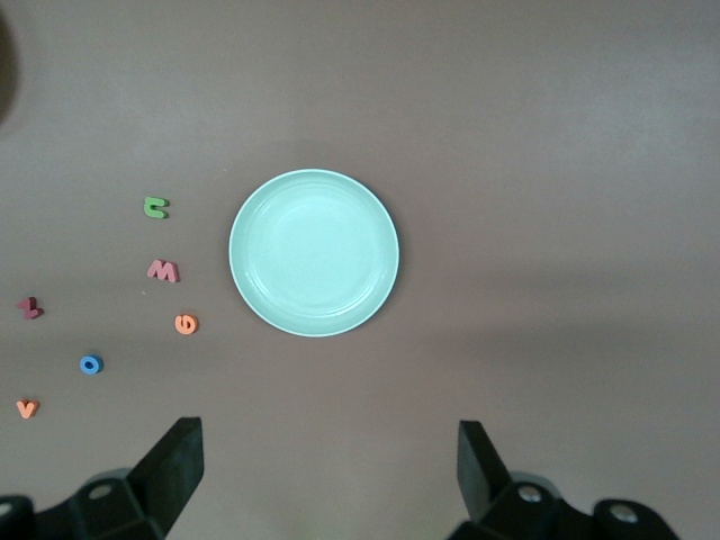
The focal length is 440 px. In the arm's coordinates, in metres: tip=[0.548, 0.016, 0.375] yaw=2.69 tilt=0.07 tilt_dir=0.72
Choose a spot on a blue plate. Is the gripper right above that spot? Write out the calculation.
Blue plate: at (313, 239)
Spot straight below the gripper: (359, 266)
Offset right in the picture ≈ -0.054 m
Offset up in the picture ≈ 0.033 m
Picture right, in the arm's axes = (cos(yaw), sin(yaw)) = (cos(2.69), sin(2.69)) = (-0.900, 0.436)
Picture up, in the arm's axes = (-sin(yaw), cos(yaw)) = (-0.436, -0.900)
Move = offset right × picture right + offset up × picture up = -0.054 × (-0.900, 0.436) + 0.033 × (-0.436, -0.900) = (0.034, -0.053) m
New position = tip + move = (0.548, 0.016) + (0.034, -0.053) = (0.582, -0.037) m
Distance to move = √(0.034² + (-0.053)²) = 0.063 m
Lined up (within 0.02 m)? 0.063 ≥ 0.02, so no
